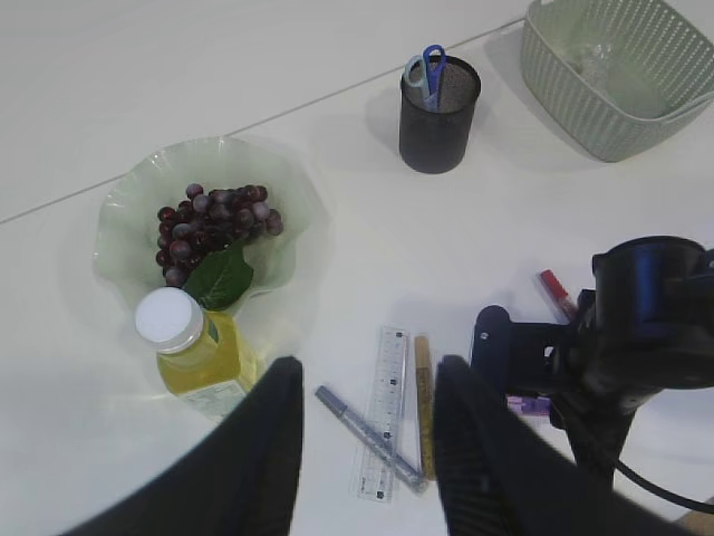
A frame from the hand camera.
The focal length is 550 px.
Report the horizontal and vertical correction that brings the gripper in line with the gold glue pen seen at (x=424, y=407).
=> To point right at the gold glue pen seen at (x=424, y=407), I need to shift 5.8 centimetres to the right and 24.9 centimetres down.
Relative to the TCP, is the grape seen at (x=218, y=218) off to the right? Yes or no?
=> no
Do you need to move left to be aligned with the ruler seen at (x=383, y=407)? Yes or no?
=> no
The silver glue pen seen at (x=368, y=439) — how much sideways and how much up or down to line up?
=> The in-plane displacement between the gripper axis and the silver glue pen seen at (x=368, y=439) amounts to 0.5 centimetres to the right and 26.8 centimetres down.
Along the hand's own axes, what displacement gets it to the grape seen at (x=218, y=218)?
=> The TCP reaches the grape seen at (x=218, y=218) after a tool-frame translation of 14.2 centimetres to the left, 9.1 centimetres down and 41.0 centimetres forward.
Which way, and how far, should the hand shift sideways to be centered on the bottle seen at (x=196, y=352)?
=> Lining my fingers up with the bottle seen at (x=196, y=352) takes a sideways move of 11.5 centimetres to the left.
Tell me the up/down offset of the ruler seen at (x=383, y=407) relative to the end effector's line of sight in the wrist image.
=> To line the gripper up with the ruler seen at (x=383, y=407) in its own frame, it must move 25.1 centimetres down.
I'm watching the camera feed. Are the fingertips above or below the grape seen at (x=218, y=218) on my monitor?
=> The fingertips appear below the grape seen at (x=218, y=218) in the shot.
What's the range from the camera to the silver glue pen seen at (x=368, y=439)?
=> The camera sees the silver glue pen seen at (x=368, y=439) at a depth of 50.1 centimetres.
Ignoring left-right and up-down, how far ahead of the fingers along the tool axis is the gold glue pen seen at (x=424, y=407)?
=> The fingertips would draw level with the gold glue pen seen at (x=424, y=407) after a forward move of 32.7 centimetres.
